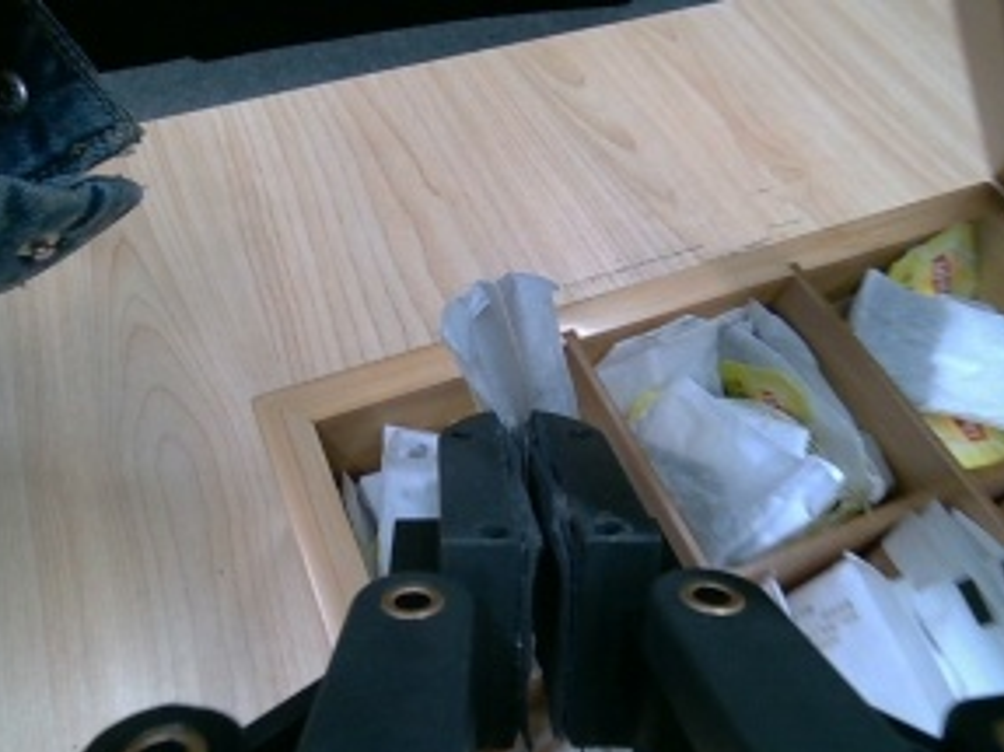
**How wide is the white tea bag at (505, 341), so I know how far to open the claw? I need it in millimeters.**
14

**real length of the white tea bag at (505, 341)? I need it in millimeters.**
21

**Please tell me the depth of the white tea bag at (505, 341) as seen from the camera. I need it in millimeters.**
105

